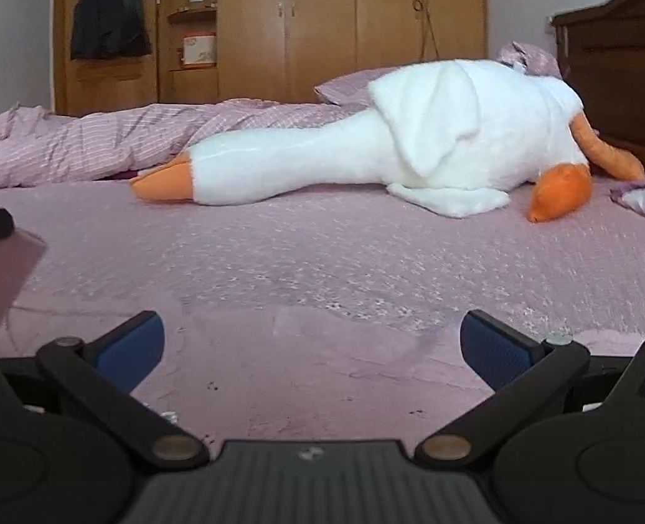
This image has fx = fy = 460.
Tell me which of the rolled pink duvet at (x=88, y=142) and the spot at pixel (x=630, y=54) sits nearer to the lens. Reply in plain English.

The rolled pink duvet at (x=88, y=142), I think.

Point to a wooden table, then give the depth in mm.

There isn't a wooden table in this view.

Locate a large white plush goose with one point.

(x=398, y=142)

